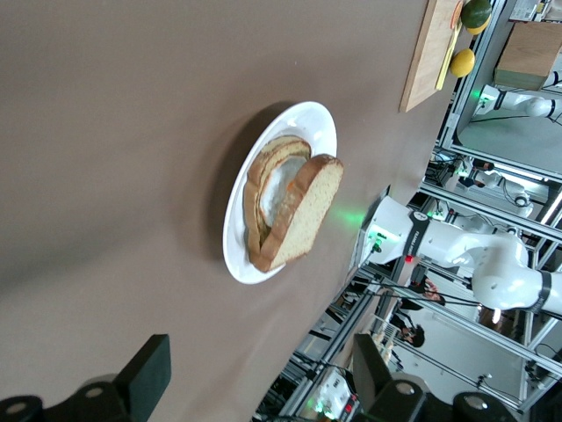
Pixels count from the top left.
For alignment with the plate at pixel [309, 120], how should the TCP move across and up or down in its own frame?
3.9 centimetres right; 14.9 centimetres up
depth of the plate
38.8 centimetres
